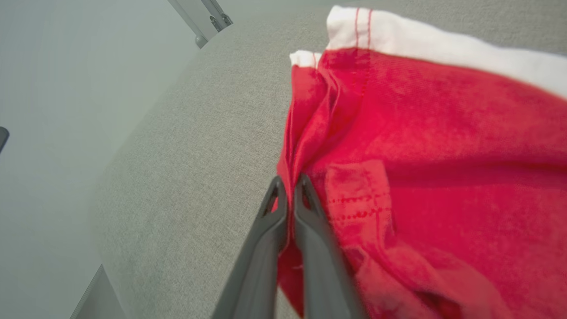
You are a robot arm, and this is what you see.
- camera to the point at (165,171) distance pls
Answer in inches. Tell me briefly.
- Close to 11.7 inches.
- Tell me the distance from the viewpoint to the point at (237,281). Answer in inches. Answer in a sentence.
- The camera is 2.3 inches from the point at (237,281).
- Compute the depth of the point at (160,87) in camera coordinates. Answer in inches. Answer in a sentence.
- It's 29.6 inches away.
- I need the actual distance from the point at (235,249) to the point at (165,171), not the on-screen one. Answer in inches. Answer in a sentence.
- It comes to 6.4 inches.
